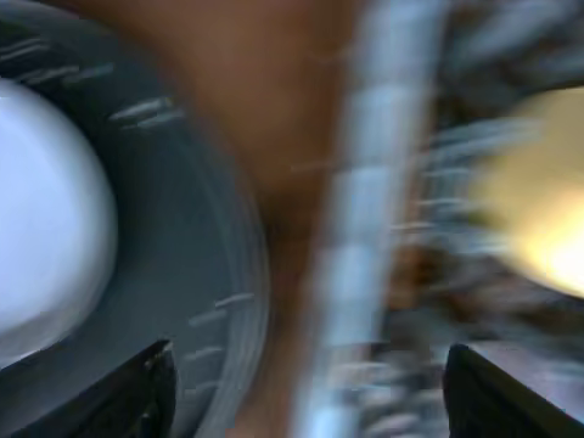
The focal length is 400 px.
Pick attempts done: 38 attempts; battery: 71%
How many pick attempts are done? 38 pick attempts are done.
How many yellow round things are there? There is one yellow round thing.
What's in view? White round object, dark plate-like item, pale strip, yellow round object, brown surface, black gripper tips.
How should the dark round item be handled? Grip its rim gently and keep it level.
Which sits further from the lens, the surface at <174, 146> or the surface at <157, 392>? The surface at <174, 146> lies farther out.
